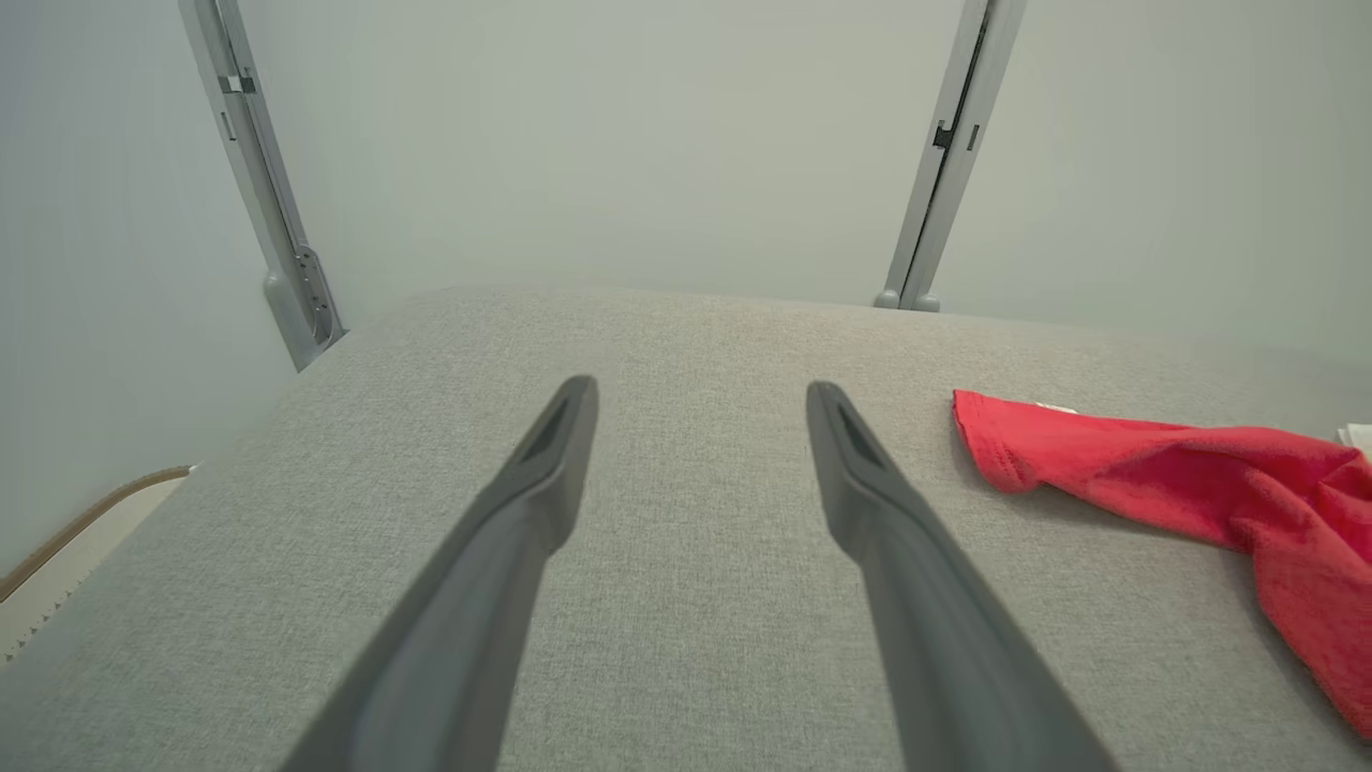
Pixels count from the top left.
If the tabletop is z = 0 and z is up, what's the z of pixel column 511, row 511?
It's 16.9 centimetres up.

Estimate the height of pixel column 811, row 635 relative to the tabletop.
It's 0.0 centimetres up.

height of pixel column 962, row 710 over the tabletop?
It's 17.0 centimetres up.

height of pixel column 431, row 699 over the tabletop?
Its height is 16.8 centimetres.

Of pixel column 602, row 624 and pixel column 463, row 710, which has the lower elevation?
It's pixel column 602, row 624.

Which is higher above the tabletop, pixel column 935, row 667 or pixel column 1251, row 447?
Pixel column 935, row 667 is higher.

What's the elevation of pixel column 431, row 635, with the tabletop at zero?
Its height is 16.9 centimetres.

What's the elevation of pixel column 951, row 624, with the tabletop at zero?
It's 17.1 centimetres up.

